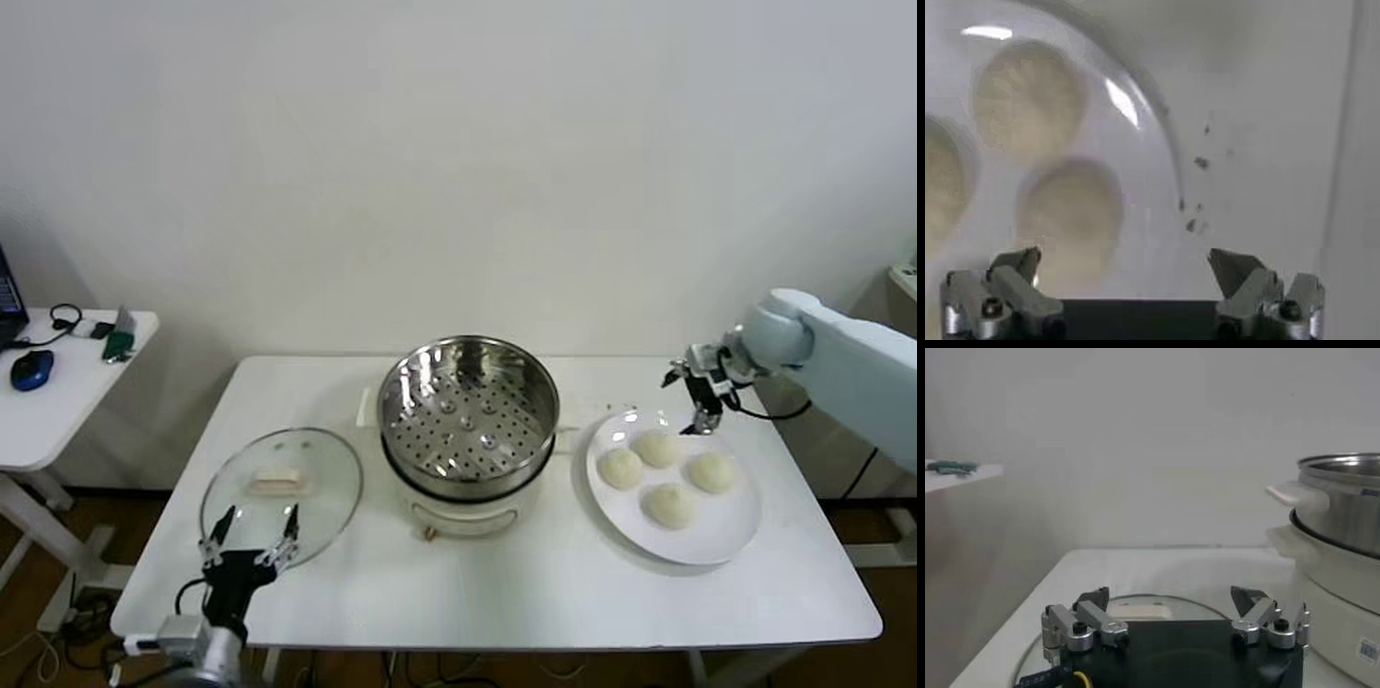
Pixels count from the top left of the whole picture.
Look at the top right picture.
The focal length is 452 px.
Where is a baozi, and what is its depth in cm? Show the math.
Position in the image: (1029, 99)
Opposite edges: (1004, 153), (1053, 48)
Span in the image = sqrt((1053 - 1004)**2 + (153 - 48)**2) = 116 px
Actual span ~ 8.5 cm
Depth = focal length * actual span / span in the image = 452 * 8.5 / 116 = 33.1 cm
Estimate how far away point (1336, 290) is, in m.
0.423
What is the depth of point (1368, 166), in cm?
41.8
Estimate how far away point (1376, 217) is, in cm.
41.1
